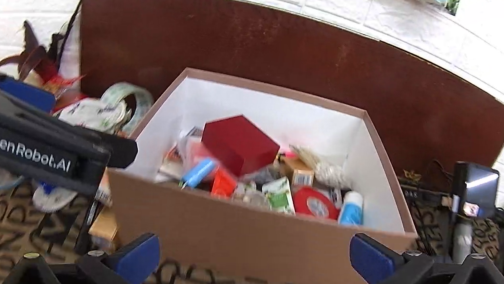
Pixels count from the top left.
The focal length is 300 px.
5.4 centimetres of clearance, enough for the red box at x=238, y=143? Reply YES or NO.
NO
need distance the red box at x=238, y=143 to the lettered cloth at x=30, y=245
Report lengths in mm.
295 millimetres
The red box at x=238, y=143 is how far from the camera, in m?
0.376 metres
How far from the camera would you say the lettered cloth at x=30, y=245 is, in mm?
265 millimetres
